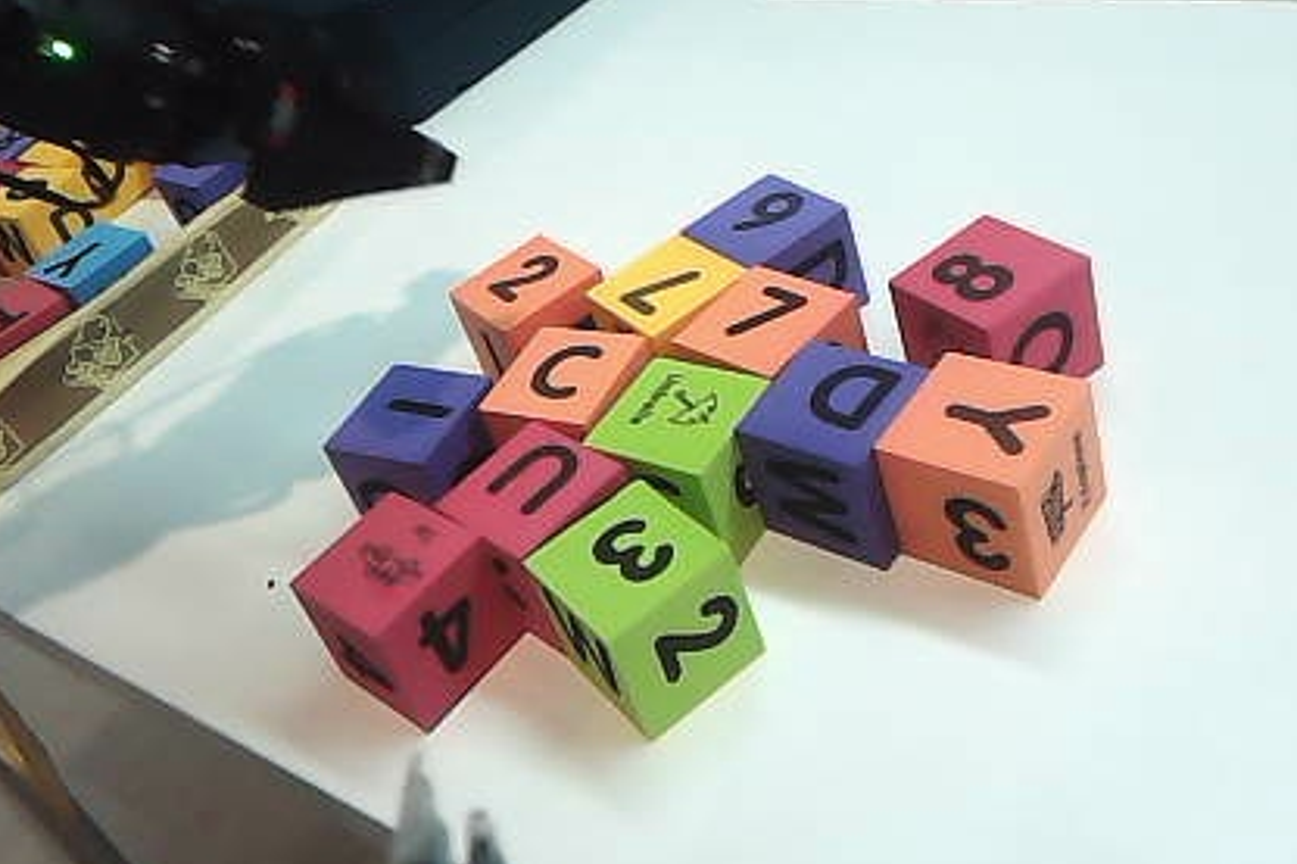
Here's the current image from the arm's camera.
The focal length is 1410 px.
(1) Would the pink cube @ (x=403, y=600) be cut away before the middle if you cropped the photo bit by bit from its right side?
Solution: No.
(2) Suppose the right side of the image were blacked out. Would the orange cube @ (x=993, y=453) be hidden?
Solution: Yes.
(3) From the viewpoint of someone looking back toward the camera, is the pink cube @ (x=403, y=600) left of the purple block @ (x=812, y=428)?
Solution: No.
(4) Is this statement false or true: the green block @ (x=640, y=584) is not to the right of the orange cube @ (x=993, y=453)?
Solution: True.
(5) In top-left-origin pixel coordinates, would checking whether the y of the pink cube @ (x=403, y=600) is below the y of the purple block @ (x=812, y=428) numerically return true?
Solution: No.
